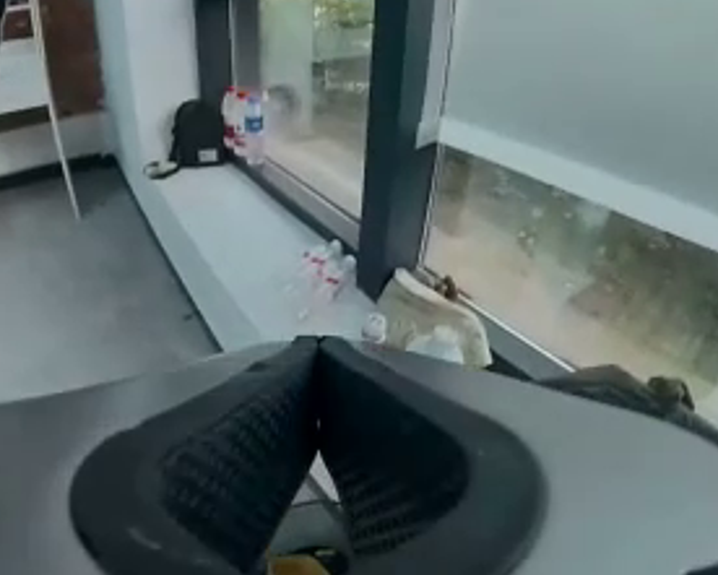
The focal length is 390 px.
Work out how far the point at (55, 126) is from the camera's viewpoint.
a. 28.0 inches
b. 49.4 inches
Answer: b.
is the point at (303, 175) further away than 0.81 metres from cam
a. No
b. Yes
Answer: b.
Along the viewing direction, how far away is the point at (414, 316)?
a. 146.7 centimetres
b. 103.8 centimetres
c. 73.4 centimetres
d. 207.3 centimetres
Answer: c.
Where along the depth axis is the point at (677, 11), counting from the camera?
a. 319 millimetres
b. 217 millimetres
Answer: a.
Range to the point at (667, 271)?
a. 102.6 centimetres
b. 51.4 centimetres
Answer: b.
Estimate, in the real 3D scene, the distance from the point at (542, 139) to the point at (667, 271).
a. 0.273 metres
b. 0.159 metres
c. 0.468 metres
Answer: a.
